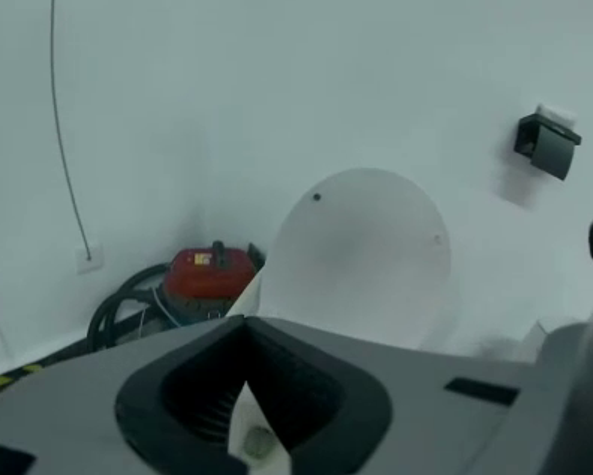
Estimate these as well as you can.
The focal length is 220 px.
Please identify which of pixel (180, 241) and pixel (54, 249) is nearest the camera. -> Pixel (54, 249).
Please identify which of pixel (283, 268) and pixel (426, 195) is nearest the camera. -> Pixel (426, 195).
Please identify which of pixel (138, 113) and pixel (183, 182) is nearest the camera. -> Pixel (138, 113).
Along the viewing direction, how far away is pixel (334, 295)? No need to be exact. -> 21 inches.
